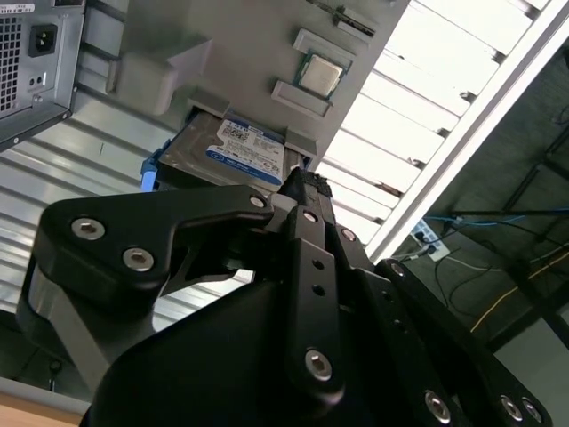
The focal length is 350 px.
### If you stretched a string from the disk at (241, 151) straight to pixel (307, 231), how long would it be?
distance from the disk at (241, 151) to pixel (307, 231) is roughly 0.179 m

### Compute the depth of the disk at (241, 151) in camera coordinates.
Relative to the camera, the disk at (241, 151) sits at a depth of 0.278 m.

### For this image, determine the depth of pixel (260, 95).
Seen from the camera, pixel (260, 95) lies at a depth of 0.337 m.

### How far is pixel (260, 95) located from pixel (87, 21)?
Between pixel (260, 95) and pixel (87, 21), the distance is 0.169 m.

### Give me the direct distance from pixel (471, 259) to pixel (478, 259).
Pixel (471, 259) and pixel (478, 259) sit about 0.028 m from each other.

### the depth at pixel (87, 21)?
The z-distance from the camera to pixel (87, 21) is 0.317 m.

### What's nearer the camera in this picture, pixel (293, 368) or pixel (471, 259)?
In the depth comparison of pixel (293, 368) and pixel (471, 259), the closer one is pixel (293, 368).

